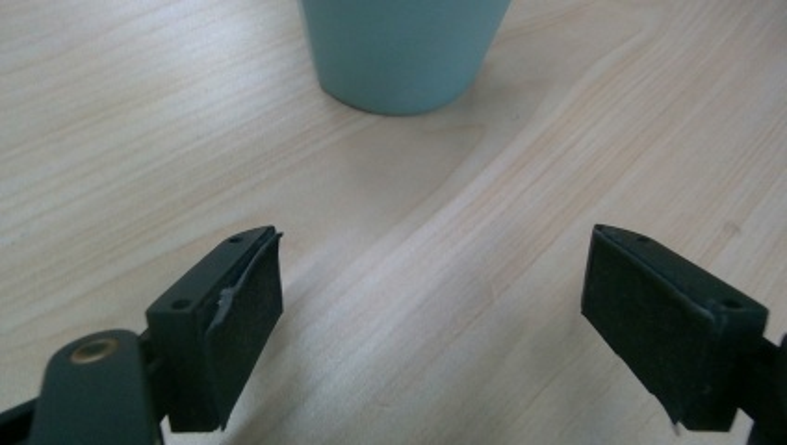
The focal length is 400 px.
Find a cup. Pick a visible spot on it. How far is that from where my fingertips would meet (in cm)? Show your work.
Where the fingertips would meet: pixel (428, 249), depth ≈ 11.4 cm
Cup: pixel (398, 49), depth ≈ 13.0 cm
Ahead = object depth - fingertip depth = 13.0 - 11.4 = 1.6 cm
Right of the fingertips ≈ -0.8 cm
Down from the fingertips ≈ -6.4 cm
Distance = √(ahead² + right² + down²) = √(1.6² + (-0.8)² + (-6.4)²) = 6.6 cm
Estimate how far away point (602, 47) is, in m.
0.184
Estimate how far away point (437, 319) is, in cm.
11.6
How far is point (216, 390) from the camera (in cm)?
6.5
